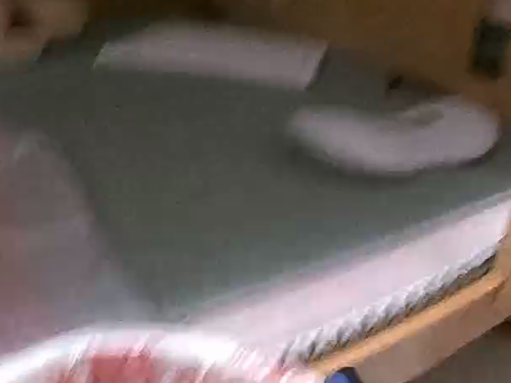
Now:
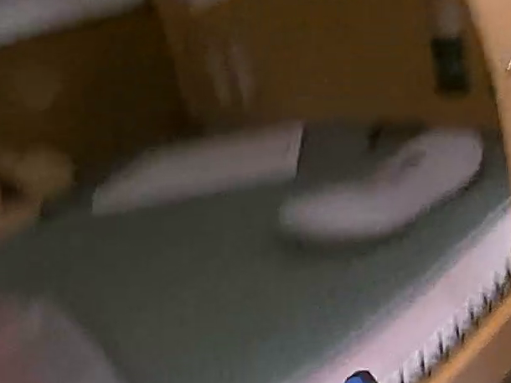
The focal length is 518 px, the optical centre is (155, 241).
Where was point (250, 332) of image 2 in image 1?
[232, 222]
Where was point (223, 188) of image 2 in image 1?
[233, 78]
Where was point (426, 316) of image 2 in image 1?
[403, 266]
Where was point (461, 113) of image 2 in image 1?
[486, 95]
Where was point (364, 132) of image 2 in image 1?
[385, 75]
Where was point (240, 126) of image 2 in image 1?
[263, 27]
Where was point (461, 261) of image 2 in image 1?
[447, 228]
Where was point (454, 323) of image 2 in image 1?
[427, 284]
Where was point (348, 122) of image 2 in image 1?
[370, 61]
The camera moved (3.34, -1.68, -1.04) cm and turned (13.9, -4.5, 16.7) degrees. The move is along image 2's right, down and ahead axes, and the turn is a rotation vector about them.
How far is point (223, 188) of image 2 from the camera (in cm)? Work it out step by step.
Same point in image 1: (233, 78)
Lens distortion: too large to triangulate
Depth ≈ 107.7 cm
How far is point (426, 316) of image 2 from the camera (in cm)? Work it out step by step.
Same point in image 1: (403, 266)
Lens distortion: too large to triangulate
Depth ≈ 48.0 cm
